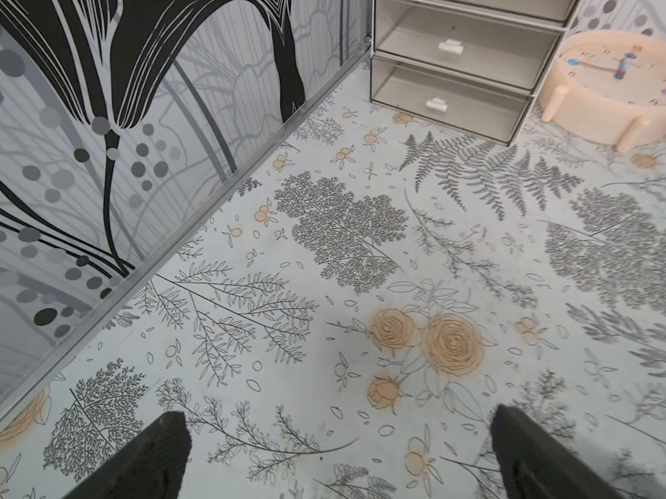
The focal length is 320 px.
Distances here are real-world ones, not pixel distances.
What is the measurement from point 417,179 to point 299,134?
5.26 inches

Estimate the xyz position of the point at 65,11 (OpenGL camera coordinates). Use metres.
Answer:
(-0.174, 0.145, -0.204)

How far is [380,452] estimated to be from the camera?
19.1cm

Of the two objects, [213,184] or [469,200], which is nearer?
[469,200]

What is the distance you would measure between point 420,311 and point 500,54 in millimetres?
206

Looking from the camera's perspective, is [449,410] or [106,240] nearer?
[449,410]

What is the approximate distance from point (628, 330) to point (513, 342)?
7.8 centimetres

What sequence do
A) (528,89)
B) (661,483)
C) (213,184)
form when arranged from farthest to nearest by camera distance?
(213,184) > (528,89) > (661,483)

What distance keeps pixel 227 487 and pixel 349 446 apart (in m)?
0.074

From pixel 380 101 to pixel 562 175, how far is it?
7.47 inches

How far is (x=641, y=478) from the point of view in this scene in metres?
0.177

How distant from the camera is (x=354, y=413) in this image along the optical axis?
20.3cm

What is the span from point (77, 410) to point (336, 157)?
0.274 m

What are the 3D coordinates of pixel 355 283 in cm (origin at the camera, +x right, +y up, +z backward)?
(1.8, -2.5, -24.6)

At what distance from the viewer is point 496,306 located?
9.06 inches

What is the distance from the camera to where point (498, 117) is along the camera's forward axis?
0.967 feet

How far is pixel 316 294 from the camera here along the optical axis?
0.244 meters

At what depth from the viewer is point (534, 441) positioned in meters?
0.070

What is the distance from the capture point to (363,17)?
1.606ft

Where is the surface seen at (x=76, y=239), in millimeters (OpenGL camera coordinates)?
(-220, 8, -274)

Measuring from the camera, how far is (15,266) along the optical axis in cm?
24.6

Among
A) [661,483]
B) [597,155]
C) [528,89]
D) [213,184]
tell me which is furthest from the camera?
[213,184]
